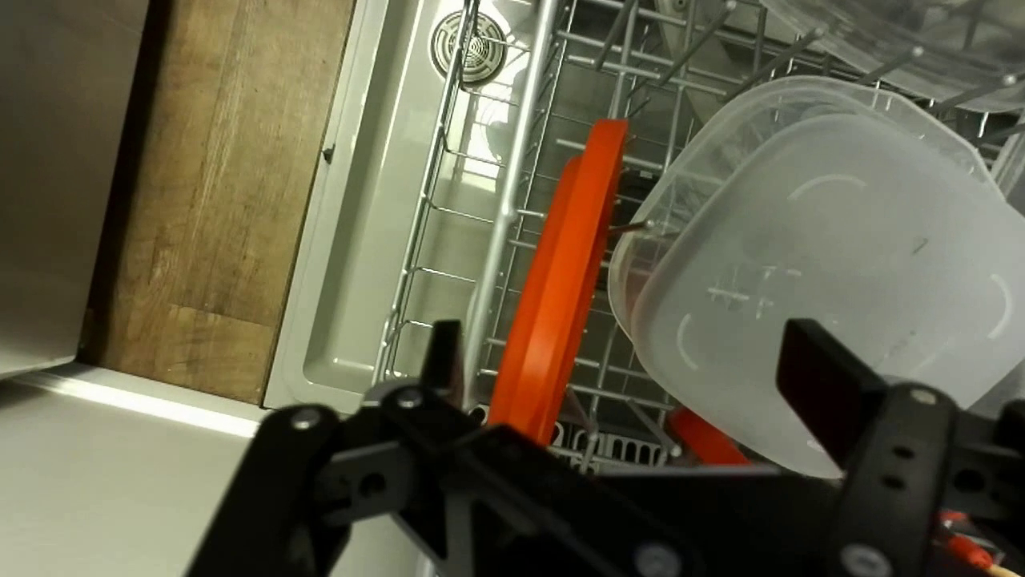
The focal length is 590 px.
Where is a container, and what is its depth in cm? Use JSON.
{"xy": [827, 213], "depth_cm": 22.9}
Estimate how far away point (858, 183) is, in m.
0.22
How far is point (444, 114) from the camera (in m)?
0.50
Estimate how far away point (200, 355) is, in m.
0.82
